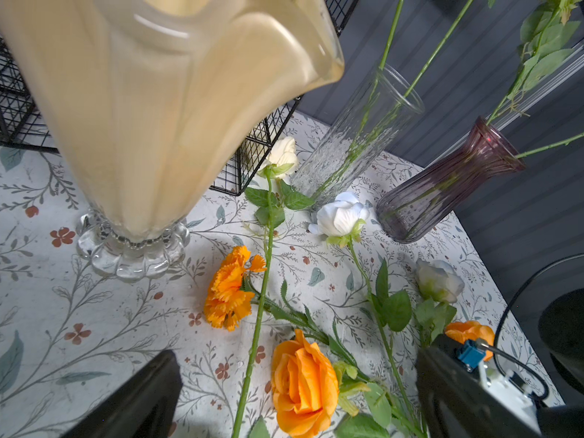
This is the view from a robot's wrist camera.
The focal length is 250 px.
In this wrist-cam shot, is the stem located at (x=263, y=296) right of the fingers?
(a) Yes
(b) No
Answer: (b)
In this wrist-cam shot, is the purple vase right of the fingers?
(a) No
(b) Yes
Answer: (b)
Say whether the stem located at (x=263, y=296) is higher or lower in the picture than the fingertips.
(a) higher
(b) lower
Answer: (a)
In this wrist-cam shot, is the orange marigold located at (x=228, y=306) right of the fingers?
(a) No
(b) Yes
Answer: (a)
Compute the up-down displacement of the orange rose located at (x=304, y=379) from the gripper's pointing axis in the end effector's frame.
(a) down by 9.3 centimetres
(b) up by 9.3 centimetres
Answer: (a)
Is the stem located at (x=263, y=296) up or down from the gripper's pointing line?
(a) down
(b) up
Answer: (a)
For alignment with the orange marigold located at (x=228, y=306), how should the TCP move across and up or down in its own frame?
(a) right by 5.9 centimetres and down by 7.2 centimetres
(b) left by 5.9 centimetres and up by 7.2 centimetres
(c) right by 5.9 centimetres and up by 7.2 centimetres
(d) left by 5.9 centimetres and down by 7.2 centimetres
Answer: (d)
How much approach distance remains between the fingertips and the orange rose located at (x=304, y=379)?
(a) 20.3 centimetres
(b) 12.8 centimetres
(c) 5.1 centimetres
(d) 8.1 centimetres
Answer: (c)
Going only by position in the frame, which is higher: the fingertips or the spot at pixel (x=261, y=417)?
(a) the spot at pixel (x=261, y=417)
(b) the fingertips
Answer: (b)
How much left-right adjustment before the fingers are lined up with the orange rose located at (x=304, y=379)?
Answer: Right by 0.7 centimetres
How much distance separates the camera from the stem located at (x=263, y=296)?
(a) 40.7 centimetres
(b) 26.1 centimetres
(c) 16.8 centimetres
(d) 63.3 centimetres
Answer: (b)
